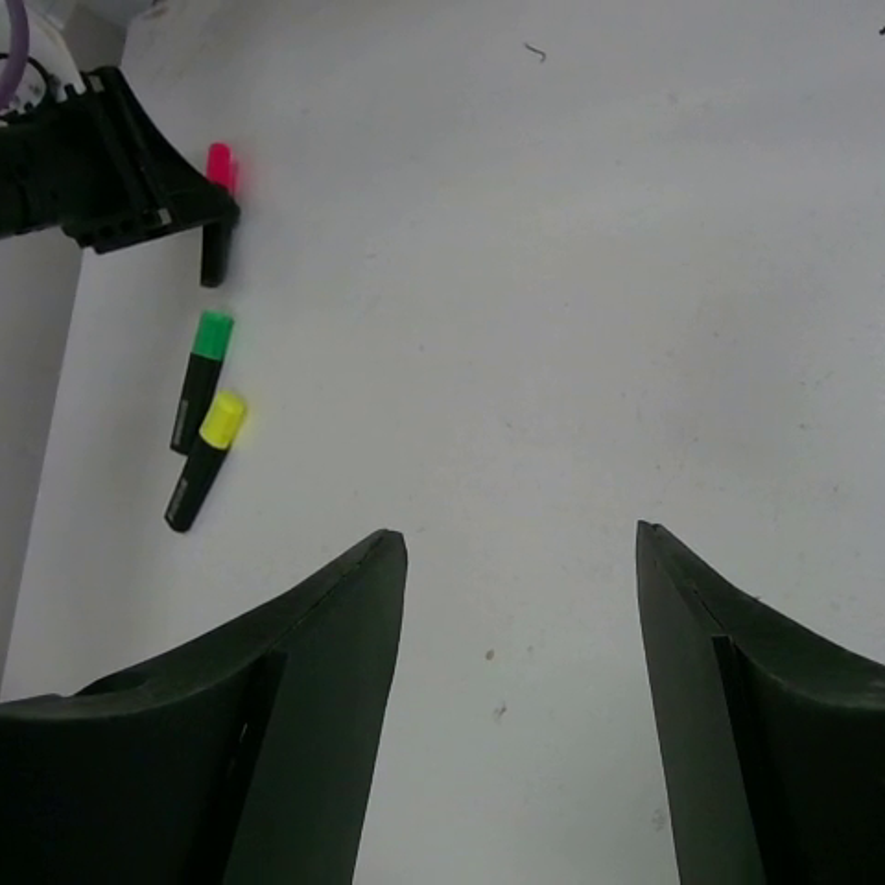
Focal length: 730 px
How far back from the lens is the yellow-capped highlighter?
About 486 mm

In this picture, the yellow-capped highlighter is left of the gripper or right?
Left

gripper has to go right for the green-capped? Yes or no?
No

How far does the green-capped lie from the point of view of this shot?
About 509 mm

